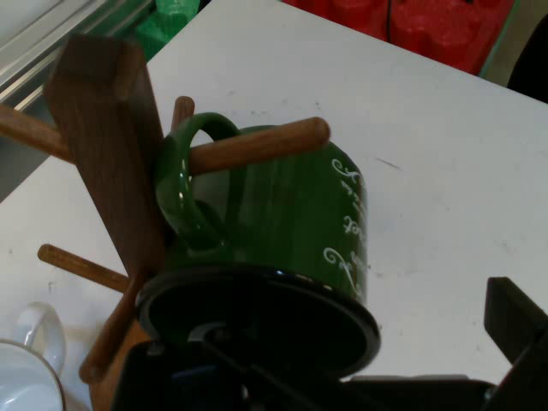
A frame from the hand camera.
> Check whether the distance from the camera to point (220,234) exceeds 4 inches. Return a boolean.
true
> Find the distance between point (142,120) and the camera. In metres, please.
about 0.158 metres
